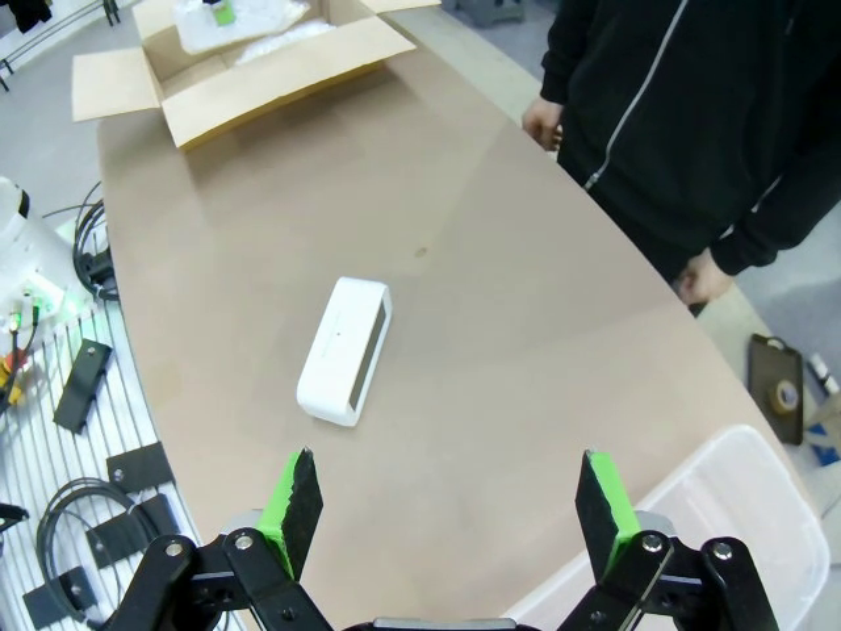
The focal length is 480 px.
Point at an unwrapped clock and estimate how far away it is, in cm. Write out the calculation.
Position in the image: (344, 347)
Edge pixels: (322, 420), (368, 280)
Apparent size = √((368 − 322)² + (420 − 280)²) = 147 px
True size ≈ 13.8 cm
Distance from the camera = focal length × true size / apparent size = 480 × 13.8 / 147 = 45.1 cm
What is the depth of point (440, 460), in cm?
45.0
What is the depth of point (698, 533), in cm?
41.8
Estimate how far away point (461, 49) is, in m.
2.17
